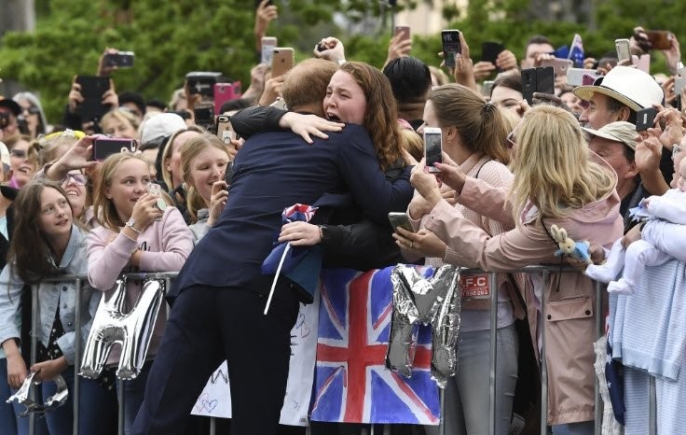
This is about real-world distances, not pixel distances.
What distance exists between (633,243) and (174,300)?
8.53 ft

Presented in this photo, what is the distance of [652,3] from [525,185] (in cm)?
2521

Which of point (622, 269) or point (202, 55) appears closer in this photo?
point (622, 269)

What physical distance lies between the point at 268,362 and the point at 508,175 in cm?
178

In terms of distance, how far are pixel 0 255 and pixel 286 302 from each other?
4575 mm

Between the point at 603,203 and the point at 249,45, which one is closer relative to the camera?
the point at 603,203

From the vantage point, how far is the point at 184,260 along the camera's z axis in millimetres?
16422

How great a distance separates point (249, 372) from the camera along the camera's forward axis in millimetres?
13891

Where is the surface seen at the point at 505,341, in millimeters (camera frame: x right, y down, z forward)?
(799, 607, 14570)

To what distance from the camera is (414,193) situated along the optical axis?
14.6m

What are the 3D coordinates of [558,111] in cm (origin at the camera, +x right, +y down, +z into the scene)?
(102, -50, 1405)

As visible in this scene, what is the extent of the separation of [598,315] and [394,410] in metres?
1.27

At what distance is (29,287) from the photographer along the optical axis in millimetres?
17672

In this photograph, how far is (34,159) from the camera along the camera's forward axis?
69.4 ft

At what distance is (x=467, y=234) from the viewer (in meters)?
14.0

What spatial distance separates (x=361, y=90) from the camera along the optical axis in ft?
47.4

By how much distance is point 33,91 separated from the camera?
144 feet

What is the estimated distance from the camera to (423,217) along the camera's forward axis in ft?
47.2

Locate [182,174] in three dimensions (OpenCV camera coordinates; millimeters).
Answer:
(-981, -264, 18094)

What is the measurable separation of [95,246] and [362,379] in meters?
2.60
